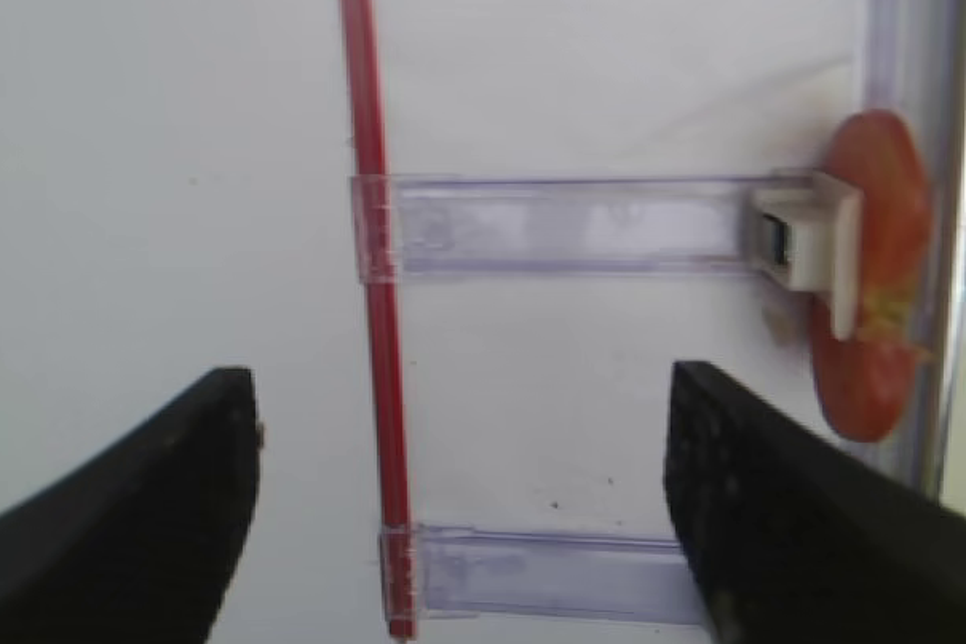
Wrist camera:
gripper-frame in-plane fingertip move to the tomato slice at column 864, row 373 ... Right by 11.2 centimetres; down by 4.3 centimetres
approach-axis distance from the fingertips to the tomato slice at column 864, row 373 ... 8.5 centimetres
